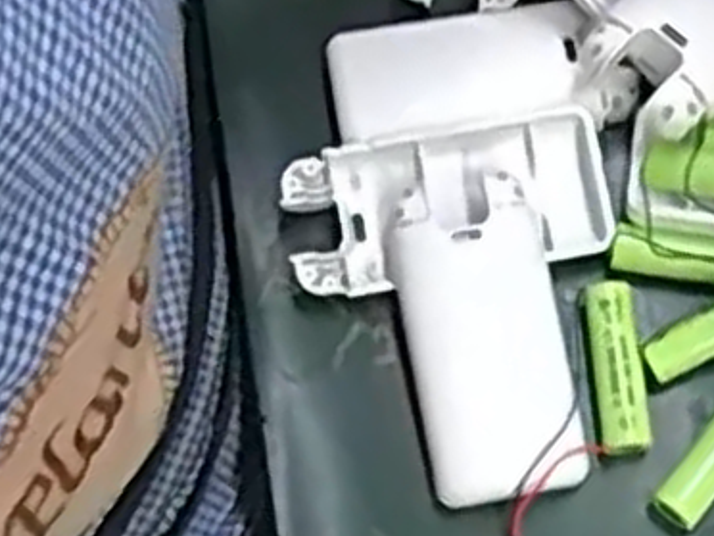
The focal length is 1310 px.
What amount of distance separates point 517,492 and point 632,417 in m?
0.039

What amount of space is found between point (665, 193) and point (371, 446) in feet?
0.377

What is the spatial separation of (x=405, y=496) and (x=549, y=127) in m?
0.119

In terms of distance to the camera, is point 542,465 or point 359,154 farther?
point 359,154

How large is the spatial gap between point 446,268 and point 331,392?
0.168 feet

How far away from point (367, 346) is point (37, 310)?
0.428 feet

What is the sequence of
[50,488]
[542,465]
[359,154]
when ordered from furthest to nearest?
[359,154]
[542,465]
[50,488]

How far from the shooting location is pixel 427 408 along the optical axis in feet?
1.228

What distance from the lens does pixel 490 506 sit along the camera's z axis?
374 mm

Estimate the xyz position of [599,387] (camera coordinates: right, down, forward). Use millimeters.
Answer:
(69, 34, 368)

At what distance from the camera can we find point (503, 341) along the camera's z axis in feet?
1.212

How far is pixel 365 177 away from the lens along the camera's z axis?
1.321 ft

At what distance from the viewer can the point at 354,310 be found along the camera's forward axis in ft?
1.297

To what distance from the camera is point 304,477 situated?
378 millimetres

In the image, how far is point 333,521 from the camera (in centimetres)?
37.3

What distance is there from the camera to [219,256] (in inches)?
16.14

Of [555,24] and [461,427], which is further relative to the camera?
[555,24]

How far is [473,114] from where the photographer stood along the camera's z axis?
402 mm

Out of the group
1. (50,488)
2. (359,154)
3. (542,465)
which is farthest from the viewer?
(359,154)

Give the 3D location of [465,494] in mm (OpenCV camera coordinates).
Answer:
(31, 64, 368)

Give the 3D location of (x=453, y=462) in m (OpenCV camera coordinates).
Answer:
(0.027, 0.055, 0.369)
